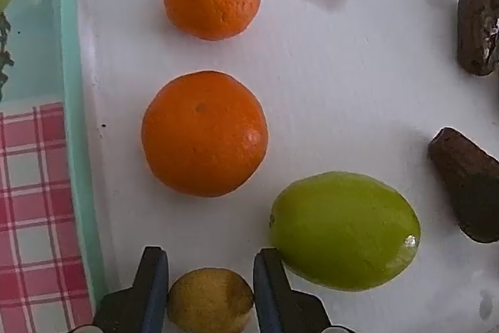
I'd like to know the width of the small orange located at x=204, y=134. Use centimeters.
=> about 3.7 centimeters
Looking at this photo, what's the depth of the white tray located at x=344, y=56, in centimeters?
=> about 16.6 centimeters
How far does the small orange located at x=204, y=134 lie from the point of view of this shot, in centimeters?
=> about 11.4 centimeters
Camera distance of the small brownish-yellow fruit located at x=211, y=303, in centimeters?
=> about 11.2 centimeters
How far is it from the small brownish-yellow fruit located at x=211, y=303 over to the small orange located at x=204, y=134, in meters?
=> about 0.048 meters
